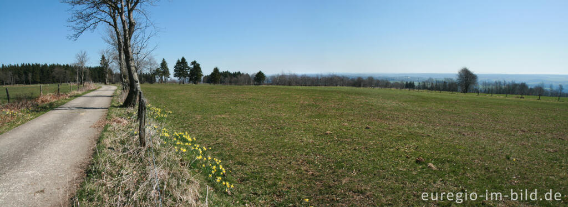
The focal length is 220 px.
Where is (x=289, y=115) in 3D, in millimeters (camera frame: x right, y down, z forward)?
(407, 852, 15602)

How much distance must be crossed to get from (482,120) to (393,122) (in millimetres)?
7462

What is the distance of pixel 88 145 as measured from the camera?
22.4 ft

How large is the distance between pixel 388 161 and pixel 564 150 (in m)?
8.15

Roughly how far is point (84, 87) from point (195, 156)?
37.5m

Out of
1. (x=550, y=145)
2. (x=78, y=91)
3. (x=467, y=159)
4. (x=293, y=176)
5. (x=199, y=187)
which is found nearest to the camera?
(x=199, y=187)

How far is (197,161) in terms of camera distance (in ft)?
21.3

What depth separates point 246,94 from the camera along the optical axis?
34156mm

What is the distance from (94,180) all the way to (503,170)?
10.7 m

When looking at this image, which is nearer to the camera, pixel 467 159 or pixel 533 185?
pixel 533 185

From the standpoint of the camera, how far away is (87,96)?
74.1 ft

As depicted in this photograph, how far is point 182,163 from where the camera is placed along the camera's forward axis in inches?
245

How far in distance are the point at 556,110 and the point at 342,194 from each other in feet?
107

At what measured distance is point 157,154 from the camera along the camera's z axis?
613cm

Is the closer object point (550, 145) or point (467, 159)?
point (467, 159)

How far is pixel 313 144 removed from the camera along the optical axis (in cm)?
912

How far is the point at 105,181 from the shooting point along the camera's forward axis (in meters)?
4.48

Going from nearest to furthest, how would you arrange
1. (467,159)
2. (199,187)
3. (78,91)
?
(199,187)
(467,159)
(78,91)

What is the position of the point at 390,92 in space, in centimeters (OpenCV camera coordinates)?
(2131, -210, 4459)

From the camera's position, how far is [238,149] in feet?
27.2

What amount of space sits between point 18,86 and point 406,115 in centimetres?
9967

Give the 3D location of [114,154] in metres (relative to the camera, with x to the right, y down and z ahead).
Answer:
(-4.35, 1.31, 5.74)

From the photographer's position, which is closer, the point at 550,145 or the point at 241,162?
the point at 241,162
